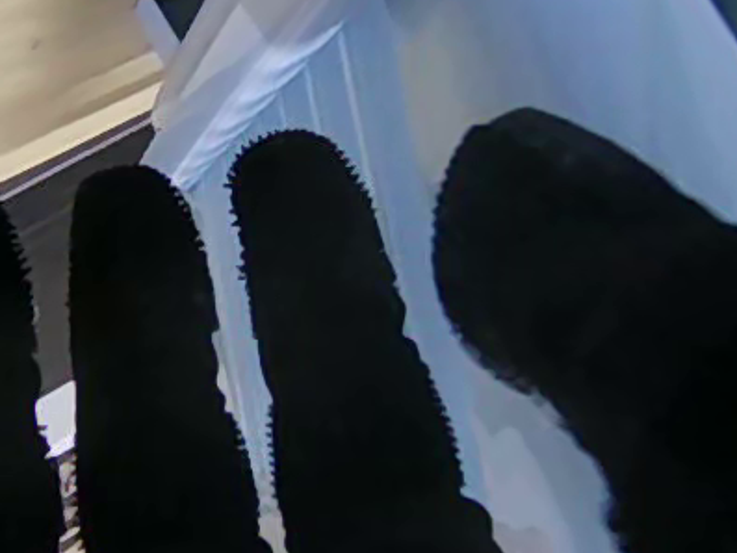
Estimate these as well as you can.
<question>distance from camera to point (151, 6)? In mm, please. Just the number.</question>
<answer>333</answer>
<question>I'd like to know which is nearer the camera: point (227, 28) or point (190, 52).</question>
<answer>point (227, 28)</answer>
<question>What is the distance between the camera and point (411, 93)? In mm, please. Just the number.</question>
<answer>169</answer>
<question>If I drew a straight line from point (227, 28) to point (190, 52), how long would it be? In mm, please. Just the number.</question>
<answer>49</answer>
